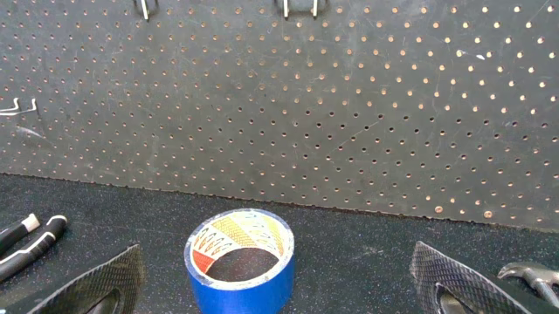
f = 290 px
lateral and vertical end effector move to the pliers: Left 25.9 centimeters, then down 14.7 centimeters.
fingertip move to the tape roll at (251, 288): Left 2.1 centimeters, then down 10.3 centimeters, then forward 6.2 centimeters.
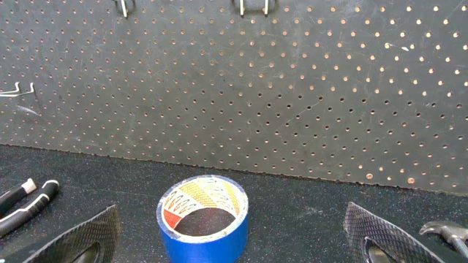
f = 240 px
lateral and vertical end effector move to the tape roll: Left 4.1 centimeters, then down 15.1 centimeters.
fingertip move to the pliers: Left 25.4 centimeters, then down 14.7 centimeters, then forward 12.6 centimeters.
